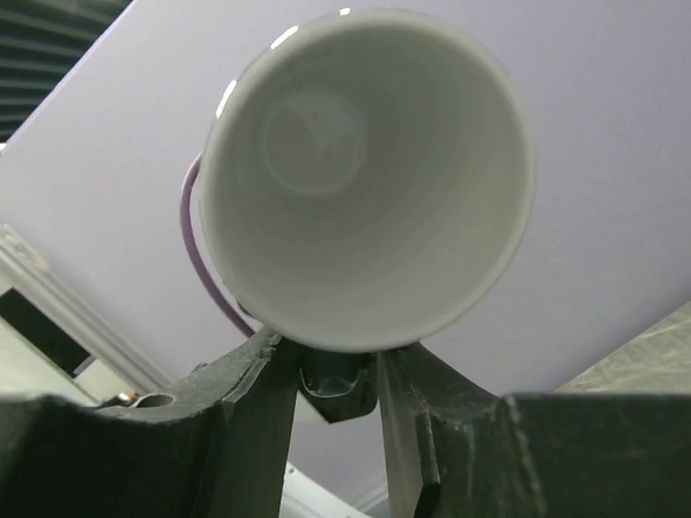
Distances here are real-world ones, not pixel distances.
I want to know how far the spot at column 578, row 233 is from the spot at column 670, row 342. around 20.5 cm
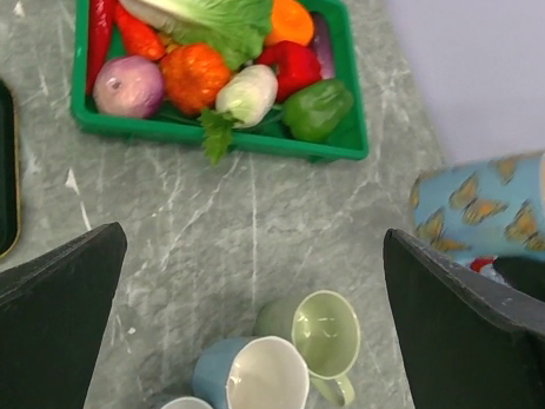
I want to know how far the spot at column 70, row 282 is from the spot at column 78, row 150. around 40.2 cm
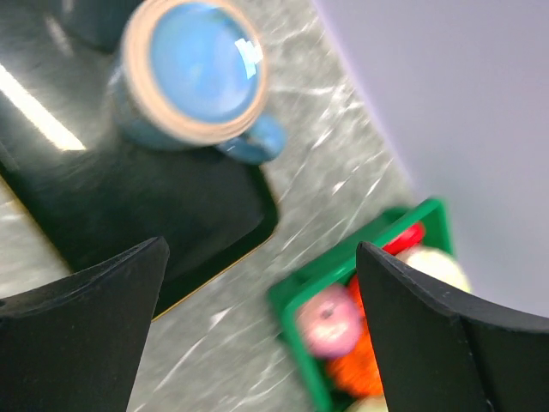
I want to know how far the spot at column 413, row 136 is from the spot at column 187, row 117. around 30.1 cm
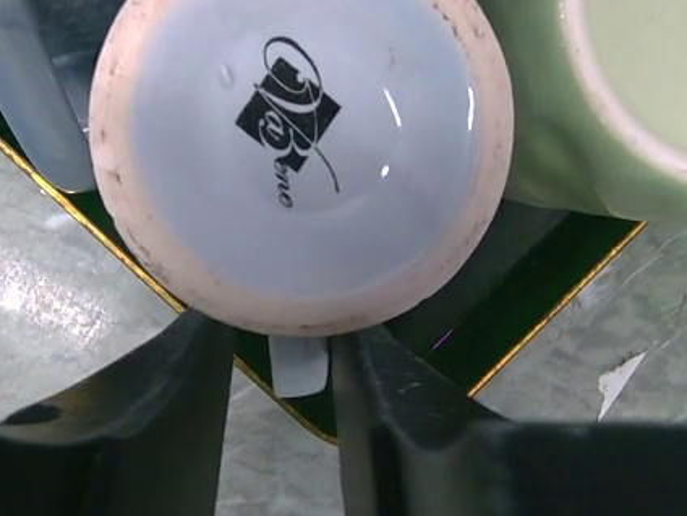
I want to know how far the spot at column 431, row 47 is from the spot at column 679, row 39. around 4.4 cm
